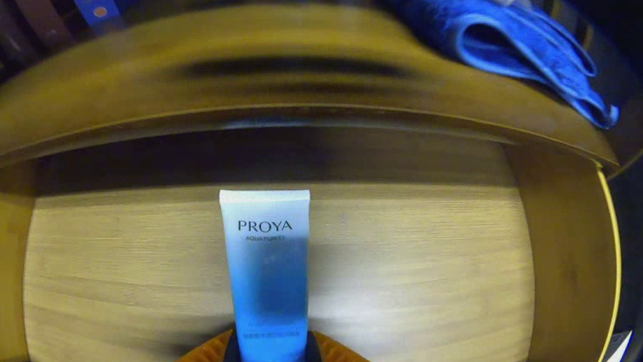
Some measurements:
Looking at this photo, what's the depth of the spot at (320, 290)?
Roughly 7.2 in

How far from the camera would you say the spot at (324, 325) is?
Roughly 6.7 in

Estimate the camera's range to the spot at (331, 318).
Roughly 6.8 in

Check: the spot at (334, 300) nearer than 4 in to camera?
No

